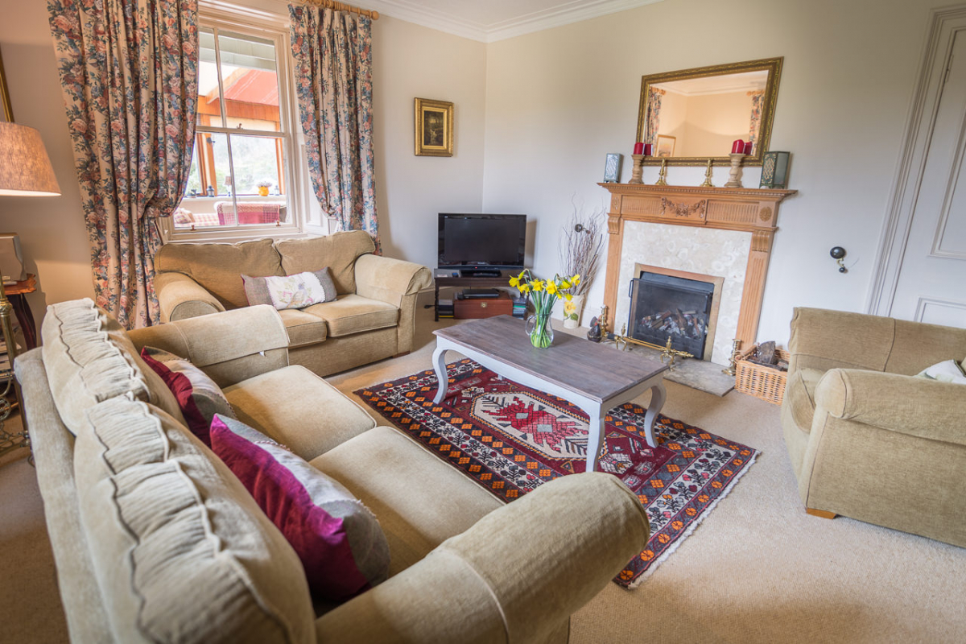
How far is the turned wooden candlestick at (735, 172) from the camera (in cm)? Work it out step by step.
Edge pixels: (734, 153), (733, 187)
Actual span ≈ 23.5 cm
Span in the image = √((734 - 733)² + (187 - 153)²) = 34 px
Focal length ≈ 500 px
Distance from the camera = focal length × actual span / span in the image = 500 × 23.5 / 34 = 345.6 cm
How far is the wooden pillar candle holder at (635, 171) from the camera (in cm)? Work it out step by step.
Edge pixels: (636, 154), (635, 184)
Actual span ≈ 23.7 cm
Span in the image = √((636 - 635)² + (184 - 154)²) = 30 px
Distance from the camera = focal length × actual span / span in the image = 500 × 23.7 / 30 = 395.0 cm
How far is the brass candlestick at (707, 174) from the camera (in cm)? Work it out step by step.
Edge pixels: (711, 158), (703, 187)
Actual span ≈ 21.3 cm
Span in the image = √((711 - 703)² + (187 - 158)²) = 30 px
Distance from the camera = focal length × actual span / span in the image = 500 × 21.3 / 30 = 355.0 cm
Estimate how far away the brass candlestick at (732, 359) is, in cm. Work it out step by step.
Edge pixels: (739, 339), (727, 374)
Actual span ≈ 26.7 cm
Span in the image = √((739 - 727)² + (374 - 339)²) = 37 px
Distance from the camera = focal length × actual span / span in the image = 500 × 26.7 / 37 = 360.8 cm
